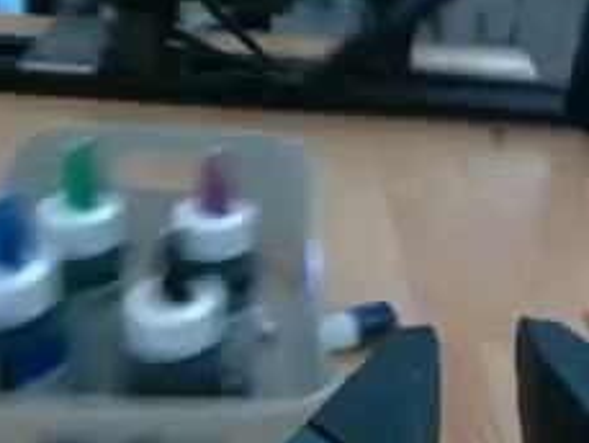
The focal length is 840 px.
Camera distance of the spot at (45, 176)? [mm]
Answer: approx. 411 millimeters
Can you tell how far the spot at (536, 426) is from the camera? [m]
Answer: approx. 0.092 meters
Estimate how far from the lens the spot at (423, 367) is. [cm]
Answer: approx. 8.9 centimeters
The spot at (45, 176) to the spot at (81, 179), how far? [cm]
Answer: approx. 10.9 centimeters
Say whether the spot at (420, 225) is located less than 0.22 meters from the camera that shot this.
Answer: no
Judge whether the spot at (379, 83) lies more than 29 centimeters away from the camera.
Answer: yes
